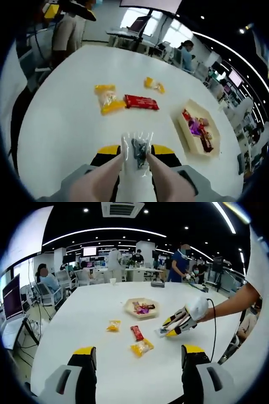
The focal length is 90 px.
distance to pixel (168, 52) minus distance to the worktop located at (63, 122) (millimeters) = 3852
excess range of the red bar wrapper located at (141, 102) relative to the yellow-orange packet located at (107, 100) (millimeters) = 30
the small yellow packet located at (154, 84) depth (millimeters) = 276
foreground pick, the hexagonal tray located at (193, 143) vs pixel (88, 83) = hexagonal tray located at (193, 143)
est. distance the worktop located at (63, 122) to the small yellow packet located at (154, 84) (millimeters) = 264
